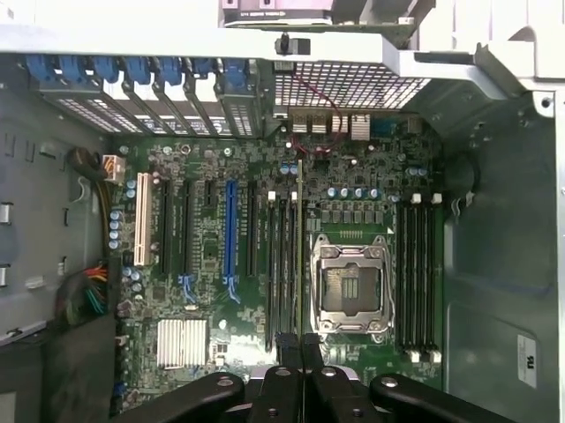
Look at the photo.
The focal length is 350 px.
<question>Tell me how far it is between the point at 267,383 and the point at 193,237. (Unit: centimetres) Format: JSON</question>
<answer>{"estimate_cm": 25.4}</answer>
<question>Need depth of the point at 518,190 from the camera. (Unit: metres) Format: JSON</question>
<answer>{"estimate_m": 0.228}</answer>
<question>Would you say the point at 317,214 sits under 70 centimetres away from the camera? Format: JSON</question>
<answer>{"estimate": true}</answer>
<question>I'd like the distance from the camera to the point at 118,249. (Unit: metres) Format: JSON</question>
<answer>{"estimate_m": 0.328}</answer>
